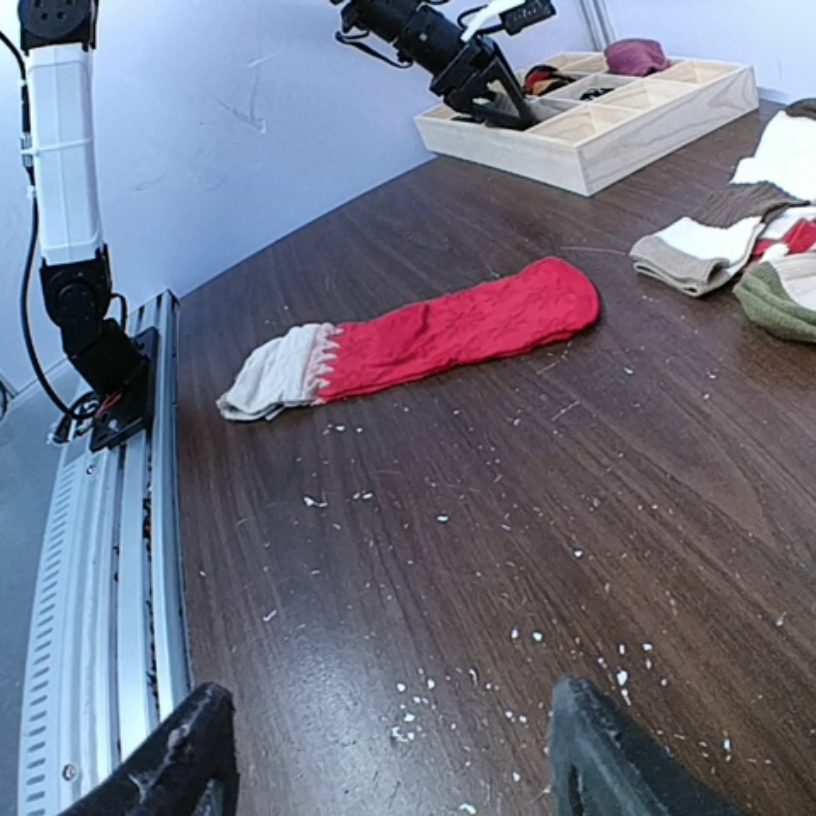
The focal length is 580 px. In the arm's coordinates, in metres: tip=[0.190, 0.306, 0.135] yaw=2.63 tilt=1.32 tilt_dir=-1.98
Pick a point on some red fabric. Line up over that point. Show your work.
Red fabric: at (529, 310)
Going straight down, the gripper lands at: (527, 813)
Gap right in the picture ≈ 0.056 m
Gap up in the picture ≈ 0.279 m
Picture right, in the arm's axes = (cos(yaw), sin(yaw)) = (cos(2.63), sin(2.63)) = (-0.872, 0.490)
Picture up, in the arm's axes = (-sin(yaw), cos(yaw)) = (-0.490, -0.872)
Move = gap right × picture right + gap up × picture up = 0.056 × (-0.872, 0.490) + 0.279 × (-0.490, -0.872) = (-0.186, -0.216) m
New position = tip + move = (0.190, 0.306) + (-0.186, -0.216) = (0.004, 0.090) m
Length of the move = √((-0.186)² + (-0.216)²) = 0.285 m
Lined up already (within 0.02 m)? 0.285 ≥ 0.02, so no
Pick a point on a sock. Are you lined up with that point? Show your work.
Sock: at (815, 296)
Going straight down, the gripper lands at: (527, 813)
Gap right in the picture ≈ 0.216 m
Gap up in the picture ≈ 0.196 m
Picture right, in the arm's axes = (cos(yaw), sin(yaw)) = (cos(2.63), sin(2.63)) = (-0.872, 0.490)
Picture up, in the arm's axes = (-sin(yaw), cos(yaw)) = (-0.490, -0.872)
Move = gap right × picture right + gap up × picture up = 0.216 × (-0.872, 0.490) + 0.196 × (-0.490, -0.872) = (-0.284, -0.065) m
New position = tip + move = (0.190, 0.306) + (-0.284, -0.065) = (-0.094, 0.241) m
Length of the move = √((-0.284)² + (-0.065)²) = 0.291 m
Lined up (within 0.02 m)? 0.291 ≥ 0.02, so no
